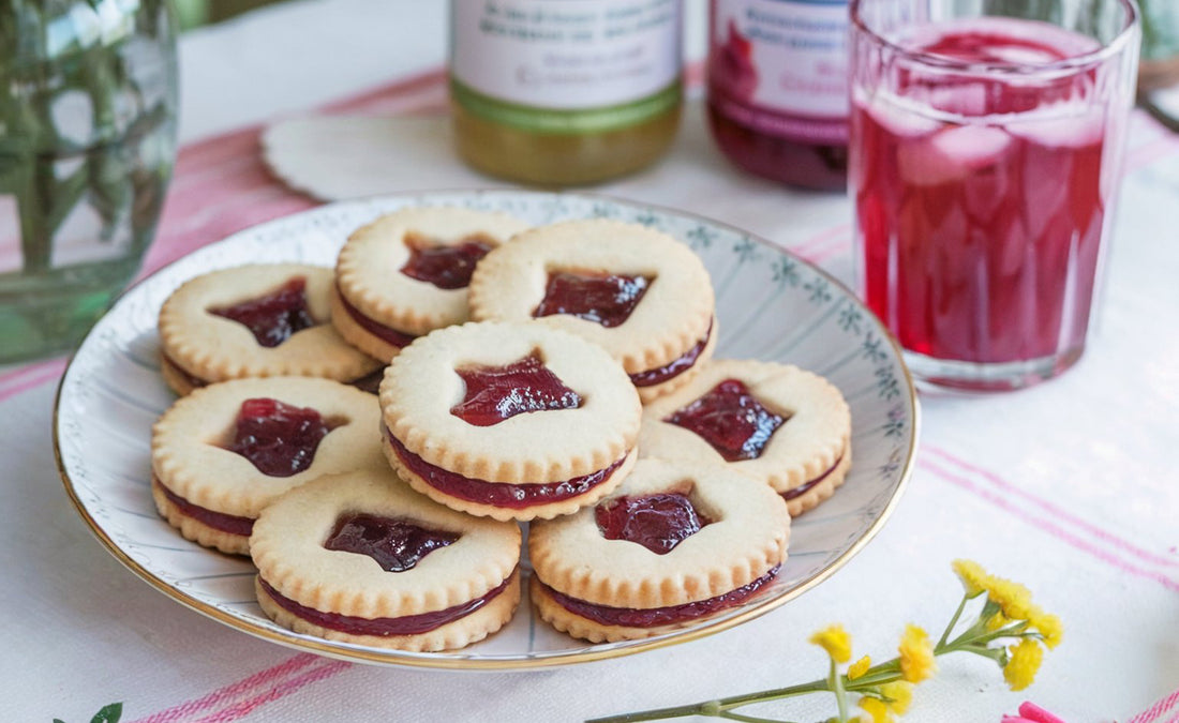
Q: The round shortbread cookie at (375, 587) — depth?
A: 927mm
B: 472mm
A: B
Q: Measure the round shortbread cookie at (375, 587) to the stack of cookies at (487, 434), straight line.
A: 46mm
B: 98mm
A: A
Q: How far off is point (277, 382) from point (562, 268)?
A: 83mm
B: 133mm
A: A
